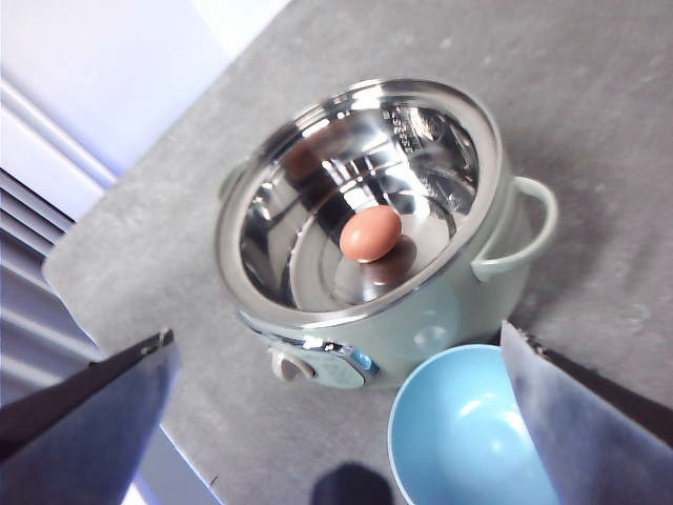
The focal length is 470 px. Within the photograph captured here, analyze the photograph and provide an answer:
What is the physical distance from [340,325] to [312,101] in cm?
47.1

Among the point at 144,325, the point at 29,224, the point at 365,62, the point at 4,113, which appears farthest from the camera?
the point at 29,224

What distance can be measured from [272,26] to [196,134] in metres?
0.28

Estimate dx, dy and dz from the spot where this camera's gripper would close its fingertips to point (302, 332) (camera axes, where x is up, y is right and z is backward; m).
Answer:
(-0.028, -0.028, -0.178)

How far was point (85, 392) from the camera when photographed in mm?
91

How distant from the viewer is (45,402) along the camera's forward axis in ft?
0.29

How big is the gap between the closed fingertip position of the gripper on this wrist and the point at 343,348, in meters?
0.18

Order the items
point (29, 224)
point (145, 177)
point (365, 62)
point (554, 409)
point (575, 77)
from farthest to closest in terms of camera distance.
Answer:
point (29, 224), point (145, 177), point (365, 62), point (575, 77), point (554, 409)

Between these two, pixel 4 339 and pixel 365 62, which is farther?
pixel 4 339

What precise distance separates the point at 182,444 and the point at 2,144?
1147 mm

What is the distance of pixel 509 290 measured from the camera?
340mm

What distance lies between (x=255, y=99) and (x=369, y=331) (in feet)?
1.88

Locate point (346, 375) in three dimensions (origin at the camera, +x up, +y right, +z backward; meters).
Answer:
(-0.088, 0.001, -0.336)

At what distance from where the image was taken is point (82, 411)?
0.09 meters

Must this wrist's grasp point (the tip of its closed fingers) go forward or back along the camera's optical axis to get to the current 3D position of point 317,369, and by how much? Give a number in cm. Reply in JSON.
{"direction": "forward", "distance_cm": 20.8}

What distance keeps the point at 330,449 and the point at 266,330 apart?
133 mm

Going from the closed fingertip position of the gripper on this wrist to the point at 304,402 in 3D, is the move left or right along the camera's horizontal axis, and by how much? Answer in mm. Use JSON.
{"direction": "left", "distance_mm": 37}

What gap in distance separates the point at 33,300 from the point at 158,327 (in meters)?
1.11

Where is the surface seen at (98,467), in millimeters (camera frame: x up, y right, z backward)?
(-42, -48, -93)

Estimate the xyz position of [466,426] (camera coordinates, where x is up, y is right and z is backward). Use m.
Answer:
(-0.130, 0.090, -0.352)

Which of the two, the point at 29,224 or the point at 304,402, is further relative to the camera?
the point at 29,224

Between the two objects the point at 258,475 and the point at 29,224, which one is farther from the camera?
the point at 29,224

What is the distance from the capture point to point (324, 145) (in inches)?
17.06

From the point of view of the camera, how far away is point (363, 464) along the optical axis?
1.244ft

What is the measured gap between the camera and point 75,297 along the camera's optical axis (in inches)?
26.50

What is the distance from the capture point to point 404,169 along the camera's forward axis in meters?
0.43

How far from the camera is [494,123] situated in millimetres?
323
